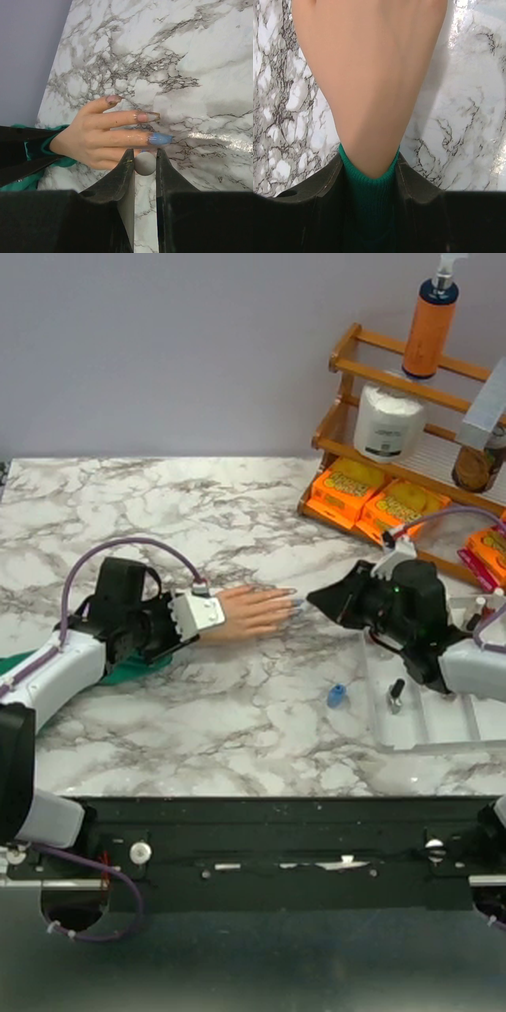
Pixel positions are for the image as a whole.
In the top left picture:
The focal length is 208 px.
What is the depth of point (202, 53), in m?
0.271
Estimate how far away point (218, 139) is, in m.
0.233
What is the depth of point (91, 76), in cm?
45.8
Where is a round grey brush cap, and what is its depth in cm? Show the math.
Pixel: (145, 164)
Edges: (145, 152), (145, 175)
Apparent size = 175 - 152 = 23 px
Physical size ≈ 1.6 cm
Distance from the camera = focal length × physical size / apparent size = 208 × 1.6 / 23 = 14.5 cm
